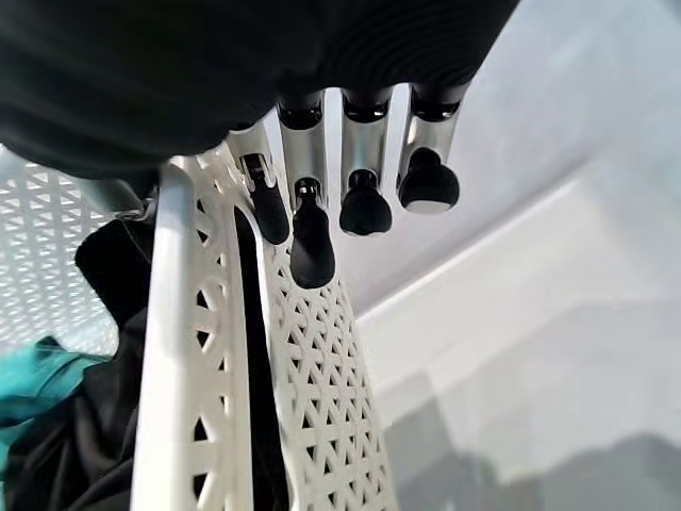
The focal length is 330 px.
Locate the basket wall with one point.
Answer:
(201, 351)

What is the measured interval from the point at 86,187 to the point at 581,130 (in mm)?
457

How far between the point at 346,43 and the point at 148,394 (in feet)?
0.24

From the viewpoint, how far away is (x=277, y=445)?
9.8cm

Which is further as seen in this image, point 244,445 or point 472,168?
point 472,168

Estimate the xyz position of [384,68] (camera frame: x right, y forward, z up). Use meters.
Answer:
(0.011, 0.060, 0.036)

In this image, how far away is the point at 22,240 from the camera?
0.23m

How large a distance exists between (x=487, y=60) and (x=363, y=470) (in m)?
0.42

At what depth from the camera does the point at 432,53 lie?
59 mm

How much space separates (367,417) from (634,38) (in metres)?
0.43

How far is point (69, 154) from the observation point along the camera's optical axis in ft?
0.18

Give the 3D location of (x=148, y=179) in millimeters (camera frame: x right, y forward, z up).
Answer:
(-42, 80, 22)

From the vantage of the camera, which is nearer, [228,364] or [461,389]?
[228,364]

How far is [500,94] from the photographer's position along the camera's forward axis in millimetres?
380

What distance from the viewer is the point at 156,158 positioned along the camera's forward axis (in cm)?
6.4

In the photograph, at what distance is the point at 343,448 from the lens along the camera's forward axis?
12.6 cm

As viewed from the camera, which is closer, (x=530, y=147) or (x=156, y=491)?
(x=156, y=491)

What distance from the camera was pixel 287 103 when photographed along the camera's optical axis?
70mm
